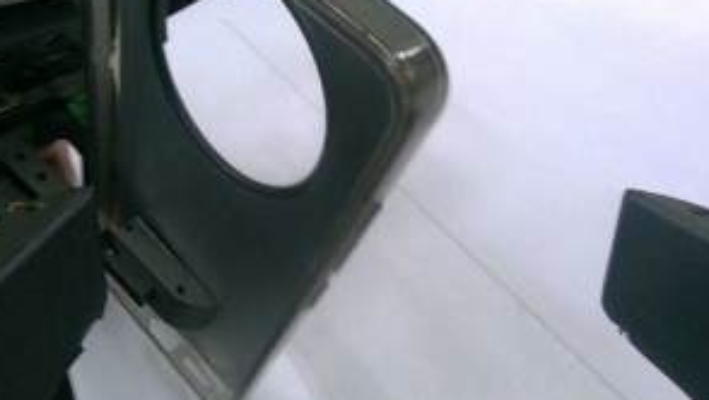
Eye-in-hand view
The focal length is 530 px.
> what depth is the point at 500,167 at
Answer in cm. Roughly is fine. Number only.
28
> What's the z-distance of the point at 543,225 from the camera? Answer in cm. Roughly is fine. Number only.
26
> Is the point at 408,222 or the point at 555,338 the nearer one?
point at 555,338
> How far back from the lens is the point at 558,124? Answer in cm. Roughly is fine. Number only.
29
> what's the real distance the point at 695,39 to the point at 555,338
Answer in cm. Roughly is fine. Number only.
20
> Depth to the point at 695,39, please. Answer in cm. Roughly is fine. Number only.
31
